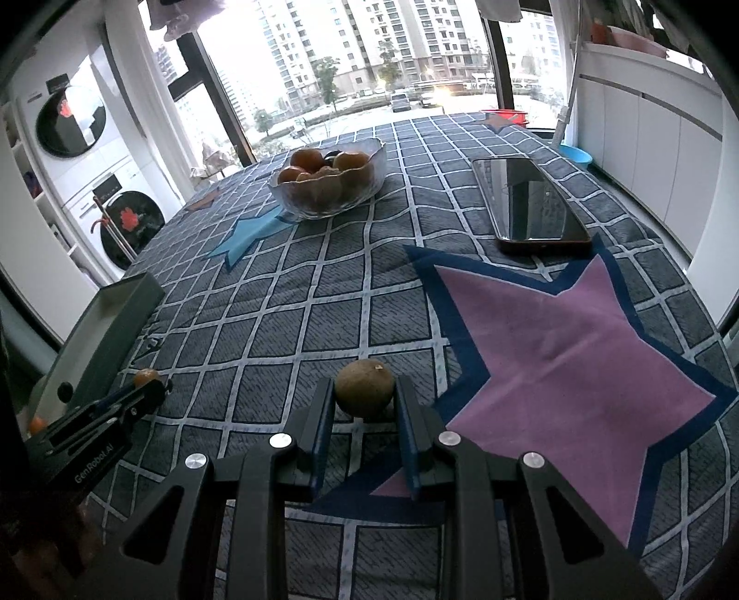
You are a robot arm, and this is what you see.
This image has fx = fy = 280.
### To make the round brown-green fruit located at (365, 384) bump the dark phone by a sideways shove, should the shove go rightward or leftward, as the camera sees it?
Rightward.

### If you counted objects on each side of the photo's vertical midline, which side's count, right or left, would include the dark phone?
Right.

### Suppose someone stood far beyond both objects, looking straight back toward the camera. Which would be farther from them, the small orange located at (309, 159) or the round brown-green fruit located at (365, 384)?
The round brown-green fruit.

